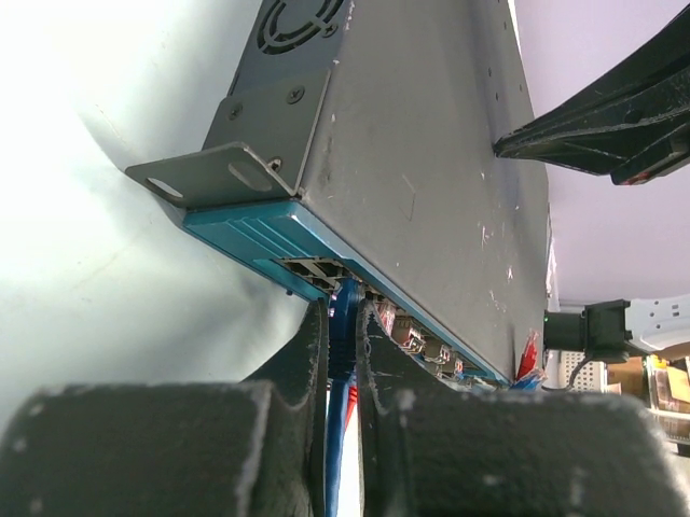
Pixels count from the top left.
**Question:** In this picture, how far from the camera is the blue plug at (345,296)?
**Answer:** 5.6 in

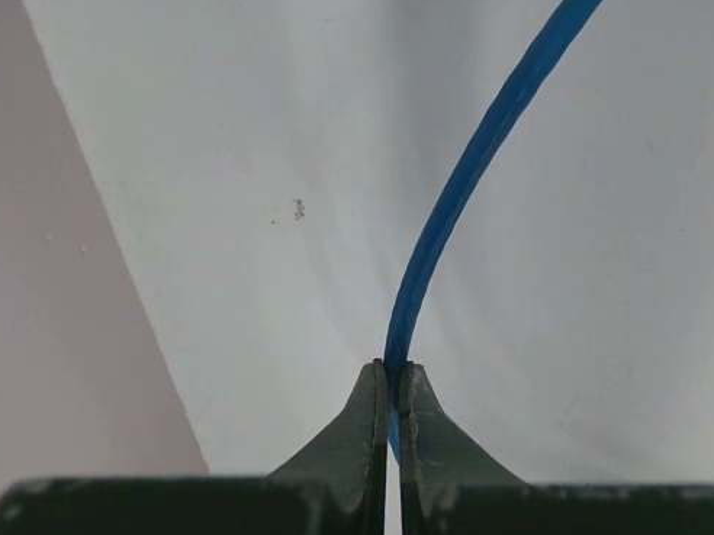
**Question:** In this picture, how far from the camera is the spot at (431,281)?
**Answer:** 7.7 in

